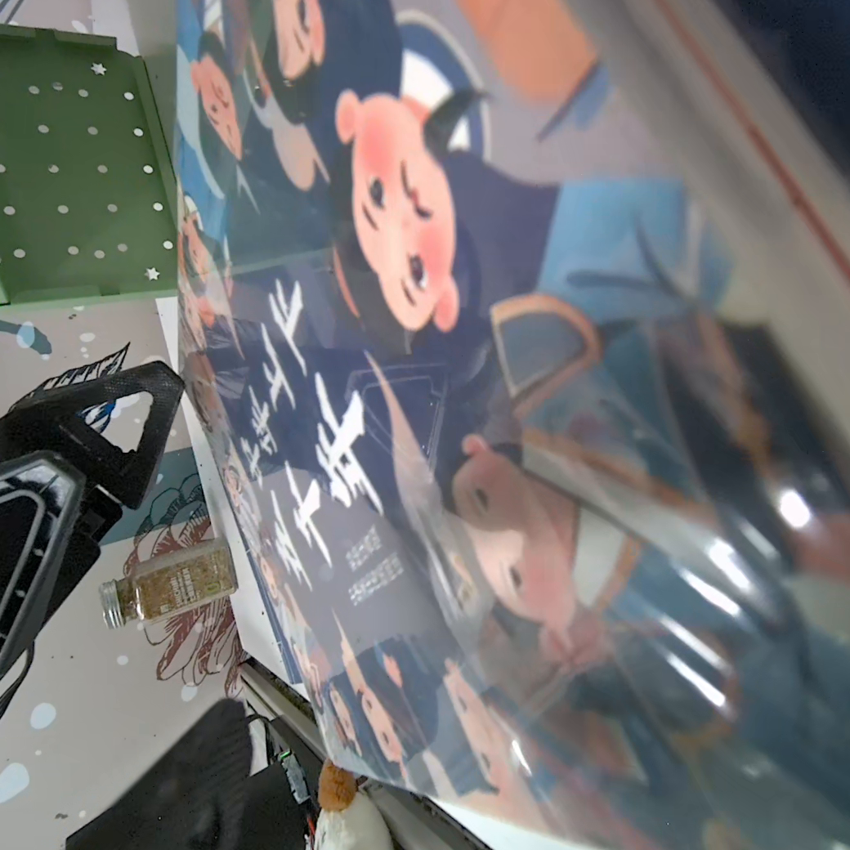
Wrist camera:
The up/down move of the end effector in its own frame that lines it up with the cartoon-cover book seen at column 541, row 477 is 53 mm up.
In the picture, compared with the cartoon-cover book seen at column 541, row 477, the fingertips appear lower.
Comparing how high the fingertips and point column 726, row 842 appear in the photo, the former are higher.
